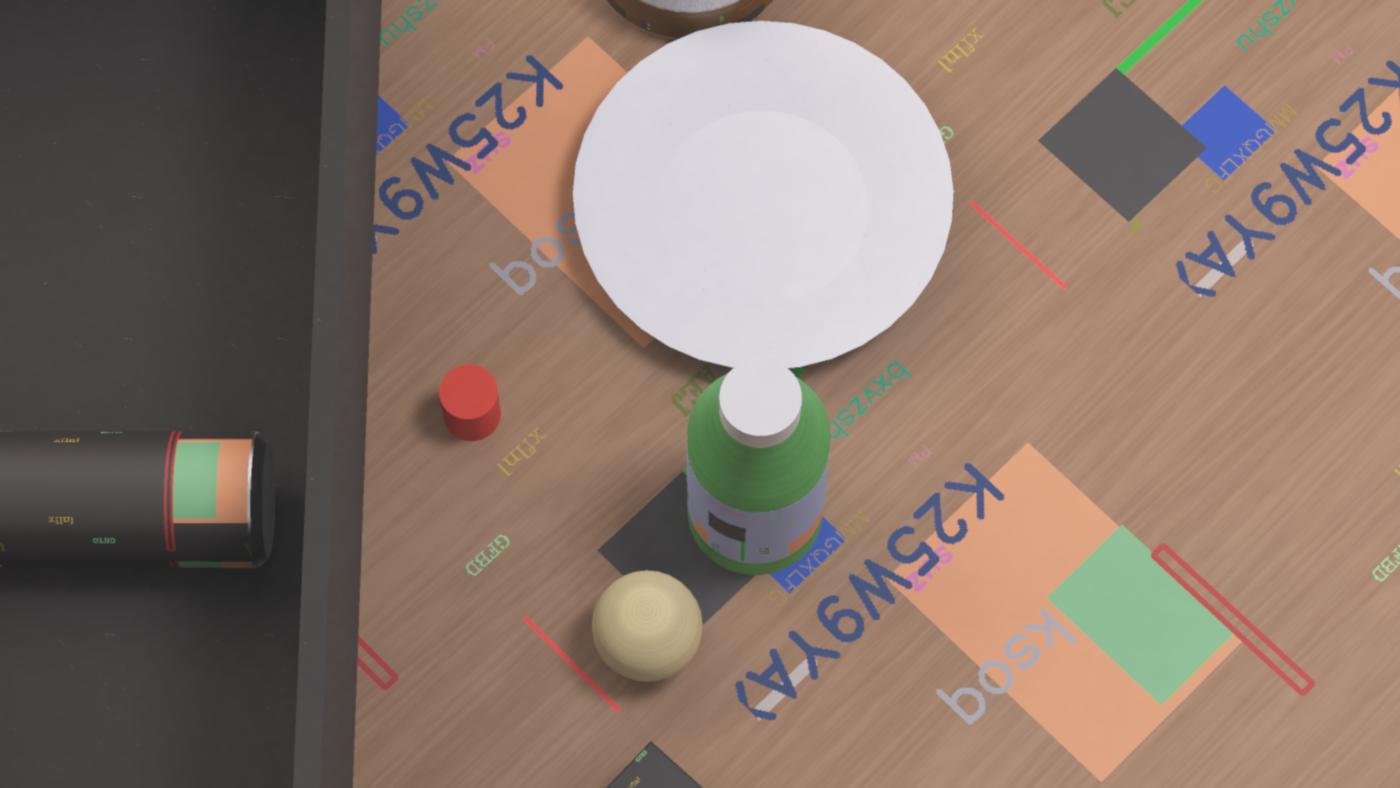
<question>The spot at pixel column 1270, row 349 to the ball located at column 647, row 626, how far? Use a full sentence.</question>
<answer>A straight line from the spot at pixel column 1270, row 349 to the ball located at column 647, row 626 would be 0.29 meters long.</answer>
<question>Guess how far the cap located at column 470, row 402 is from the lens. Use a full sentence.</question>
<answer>The camera sees the cap located at column 470, row 402 at a depth of 1.45 meters.</answer>
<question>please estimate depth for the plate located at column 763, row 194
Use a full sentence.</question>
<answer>Relative to the camera, the plate located at column 763, row 194 sits at a depth of 1.50 meters.</answer>
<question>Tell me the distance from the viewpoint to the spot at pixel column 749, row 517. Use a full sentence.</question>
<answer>The distance between the lens and the spot at pixel column 749, row 517 is 1.38 meters.</answer>
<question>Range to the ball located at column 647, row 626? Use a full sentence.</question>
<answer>The camera sees the ball located at column 647, row 626 at a depth of 1.40 meters.</answer>
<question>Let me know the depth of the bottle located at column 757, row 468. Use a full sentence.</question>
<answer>In this image, the depth of the bottle located at column 757, row 468 is roughly 1.36 meters.</answer>
